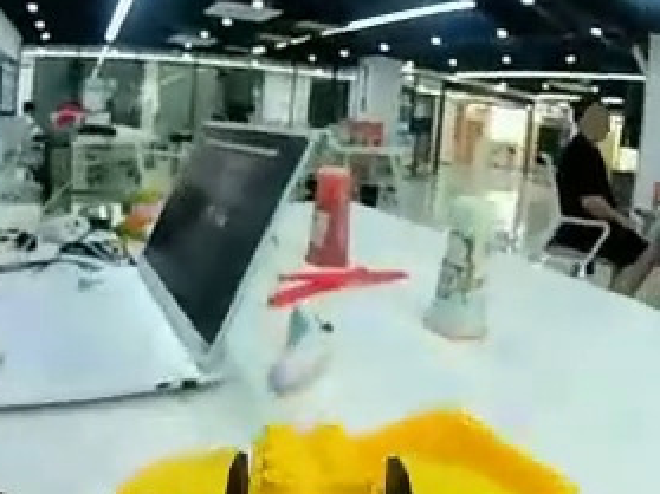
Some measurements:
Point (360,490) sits 3.9in from the camera.
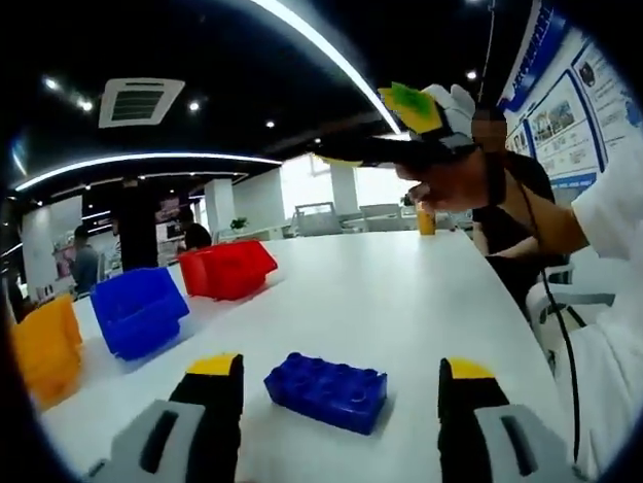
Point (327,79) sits 95.2in from the camera.
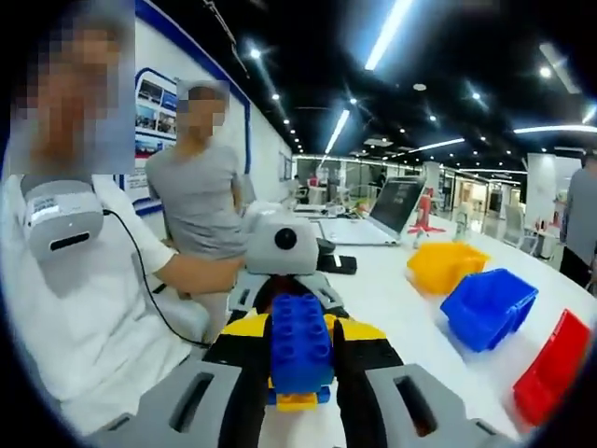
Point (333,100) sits 133.9in from the camera.
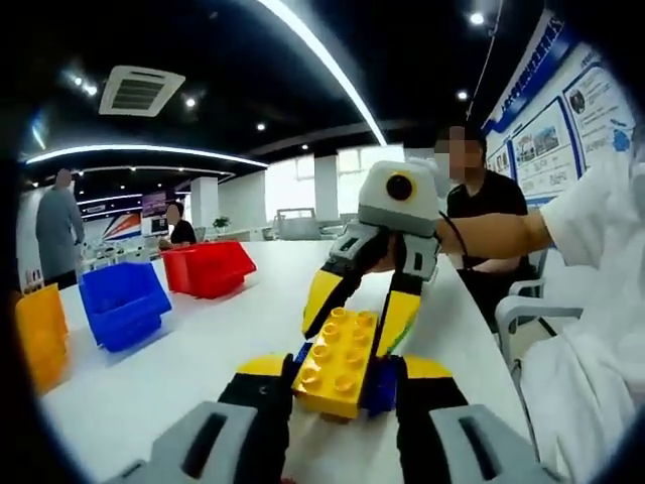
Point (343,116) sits 125.7in from the camera.
